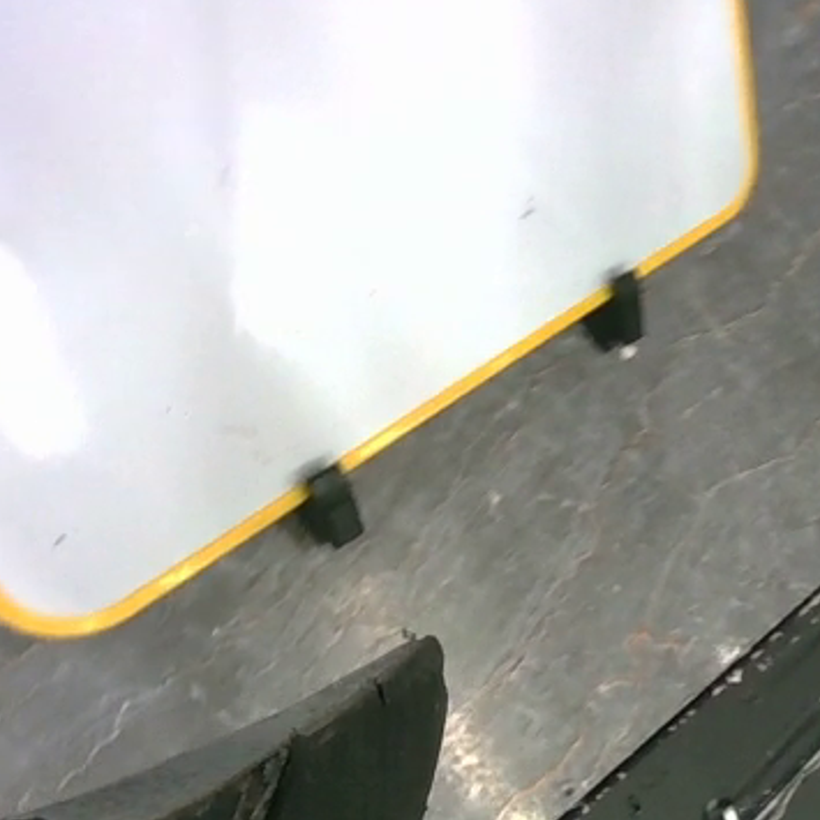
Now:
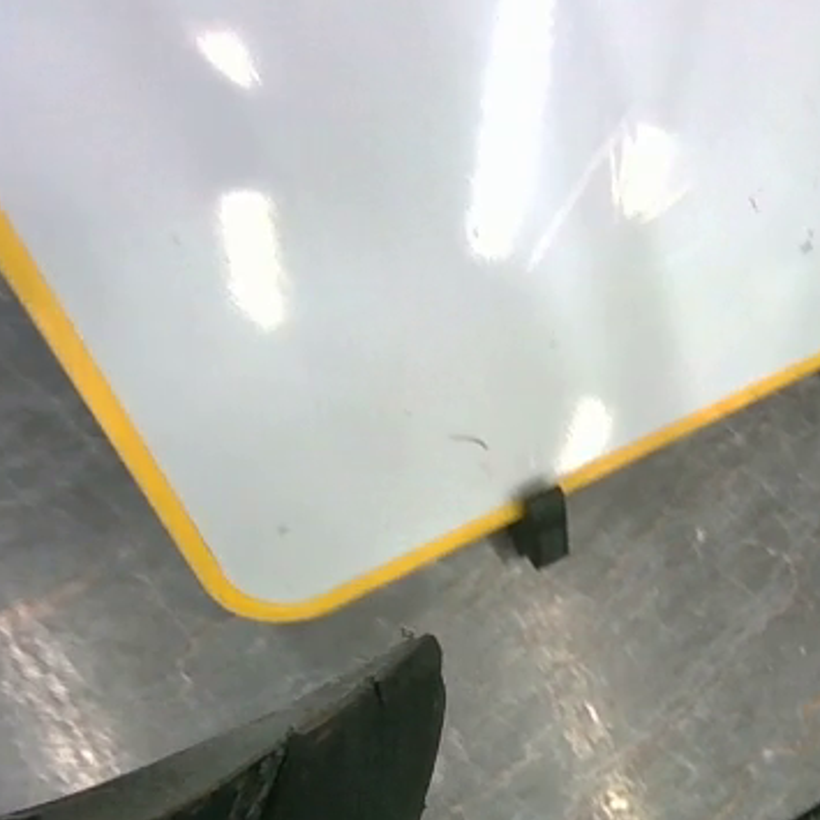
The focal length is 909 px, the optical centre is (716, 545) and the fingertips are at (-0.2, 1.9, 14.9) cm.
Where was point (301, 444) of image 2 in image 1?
[62, 452]
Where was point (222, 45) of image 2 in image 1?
out of view
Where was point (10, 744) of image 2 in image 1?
out of view
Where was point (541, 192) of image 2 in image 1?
[256, 189]
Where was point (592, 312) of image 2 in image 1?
[331, 297]
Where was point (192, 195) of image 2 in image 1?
out of view
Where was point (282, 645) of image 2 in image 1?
[90, 666]
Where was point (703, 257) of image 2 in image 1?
[428, 233]
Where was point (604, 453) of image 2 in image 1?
[380, 429]
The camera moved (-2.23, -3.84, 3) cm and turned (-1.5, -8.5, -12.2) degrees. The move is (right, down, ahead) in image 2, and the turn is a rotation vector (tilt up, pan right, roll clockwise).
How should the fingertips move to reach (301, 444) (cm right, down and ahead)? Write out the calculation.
In image 1: (62, 452)
Lens distortion: small
With the camera's turn undone = (62, 452) rotated by (1.5, 8.5, 12.2) degrees = (278, 325)
Parallax in y = 325 − 444 = -119 px
Pixels from centre = 325 − 545 = -220 px
Depth = (focal length × move down − pixels from centre × move ahead) / parallax = (909 × (-3.84) − (-220) × 3) / (-119) = (-3490.56 − (-660)) / (-119) = -2830.56 / (-119) = 23.8 cm
Right of the camera = (x − centre x) × depth / focal length = (301 − 716) × 23.8 / 909 = -10.9 cm
Down from the camera = (y − centre y) × depth / focal length = (444 − 545) × 23.8 / 909 = -2.6 cm
Offset = (right, down, depth) − fingertips = (-10.9, -2.6, 23.8) − (-0.2, 1.9, 14.9) = (-10.7, -4.5, 8.9) cm
Is that point where the fingertips would close? no
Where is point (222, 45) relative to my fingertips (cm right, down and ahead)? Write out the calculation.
In image 1: out of view, so can't triangulate
Estimated depth ≈ 18.3 cm
Right of the camera ≈ -10.1 cm
Down from the camera ≈ -10.2 cm
Offset = (right, down, depth) − fingertips = (-10.1, -10.2, 18.3) − (-0.2, 1.9, 14.9) = (-9.9, -12.1, 3.4) cm
Is that point where the fingertips would close? no
